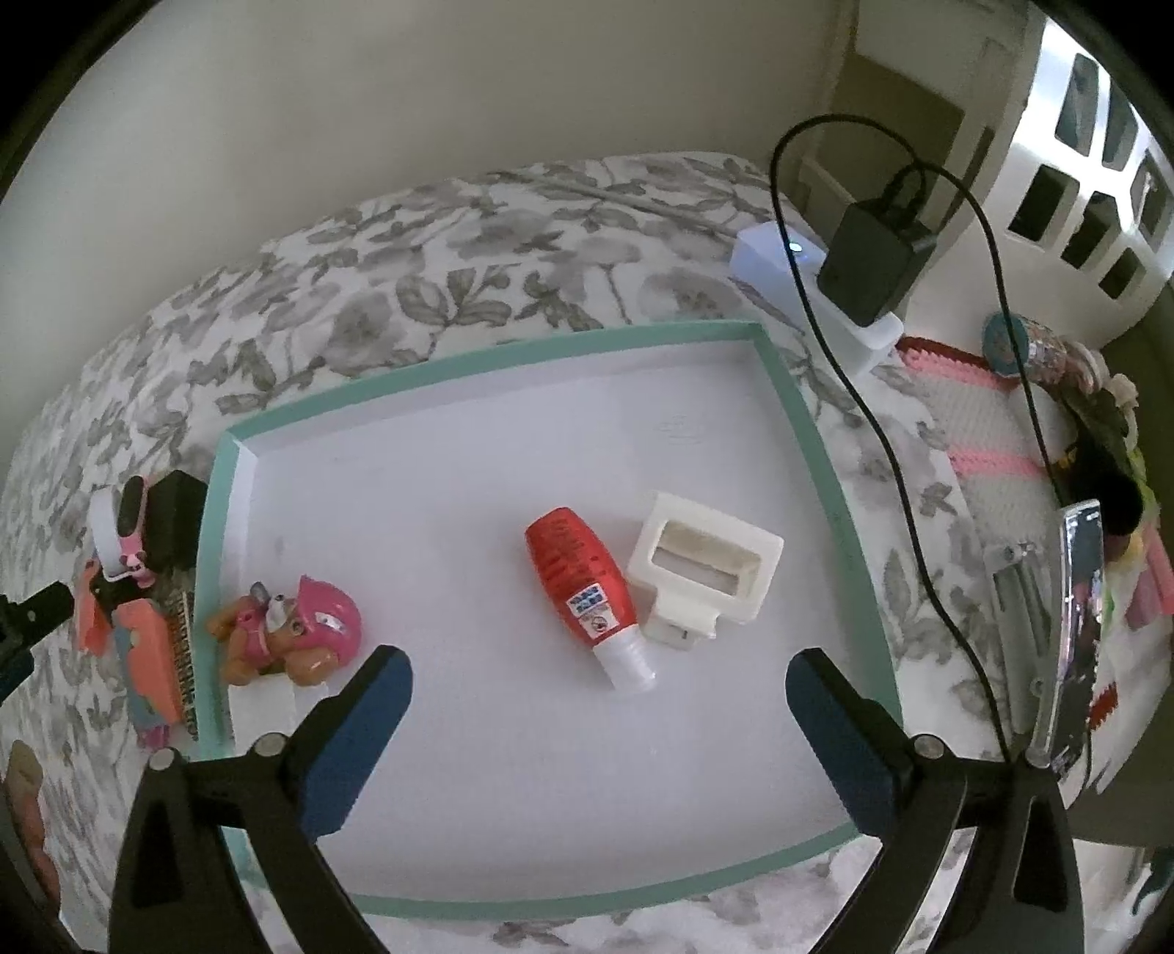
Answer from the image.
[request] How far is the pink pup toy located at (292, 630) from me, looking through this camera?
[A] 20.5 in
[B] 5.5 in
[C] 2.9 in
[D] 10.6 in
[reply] B
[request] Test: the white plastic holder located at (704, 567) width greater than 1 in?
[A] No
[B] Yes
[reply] B
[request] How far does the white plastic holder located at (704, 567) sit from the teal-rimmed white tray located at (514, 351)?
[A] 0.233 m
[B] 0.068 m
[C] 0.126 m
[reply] C
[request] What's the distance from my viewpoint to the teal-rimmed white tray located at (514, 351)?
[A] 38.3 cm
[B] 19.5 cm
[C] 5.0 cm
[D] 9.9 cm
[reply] B
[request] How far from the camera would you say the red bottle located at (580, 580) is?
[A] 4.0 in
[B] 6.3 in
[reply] B
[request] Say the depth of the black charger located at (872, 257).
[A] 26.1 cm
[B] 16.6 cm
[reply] B
